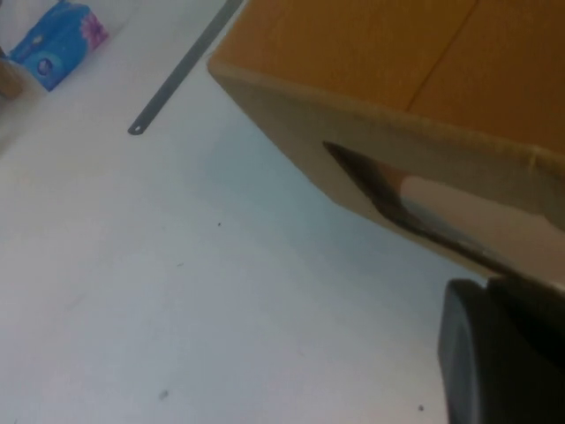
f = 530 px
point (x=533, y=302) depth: 9 cm.
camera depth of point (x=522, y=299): 10 cm.
